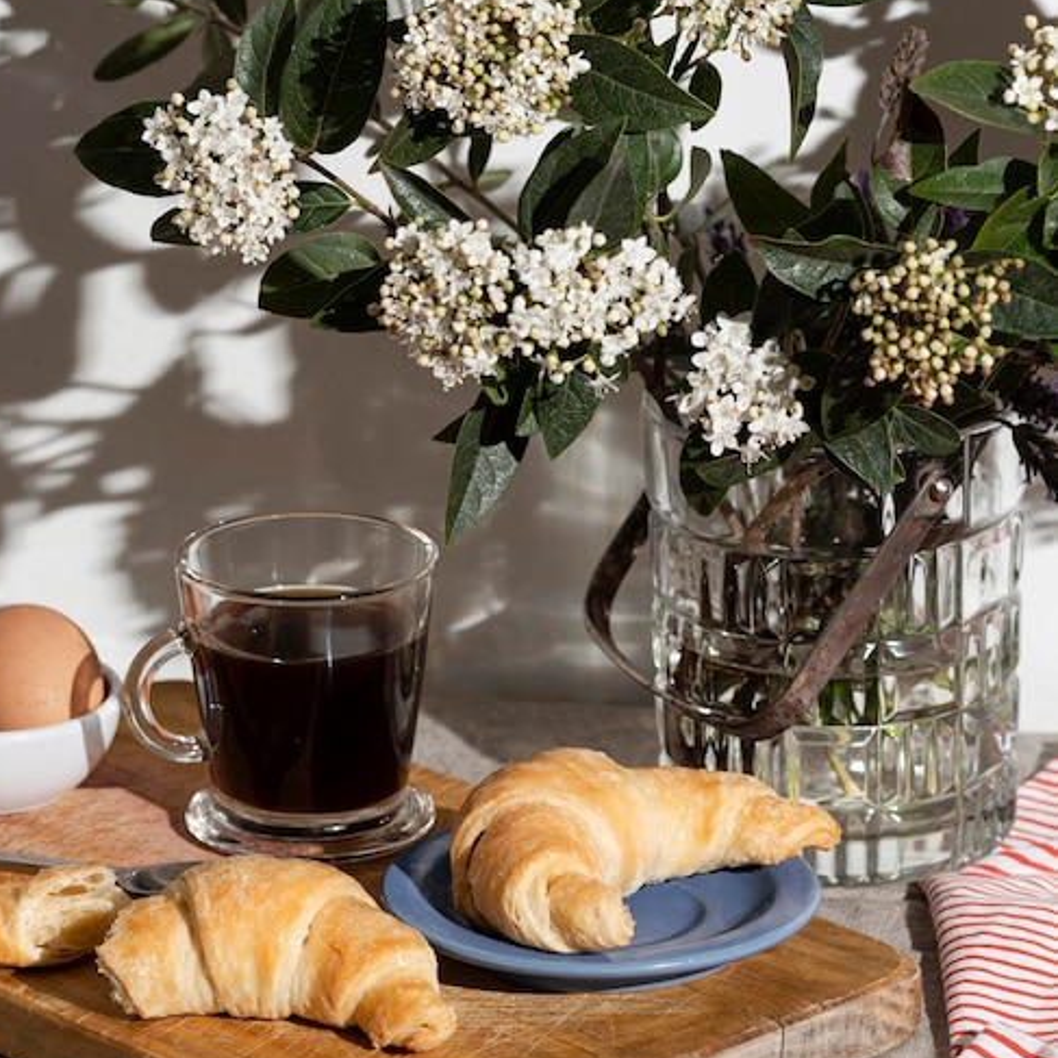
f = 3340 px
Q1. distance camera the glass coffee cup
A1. roughly 115.9 cm

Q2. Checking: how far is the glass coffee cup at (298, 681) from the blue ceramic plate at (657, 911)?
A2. roughly 15.4 cm

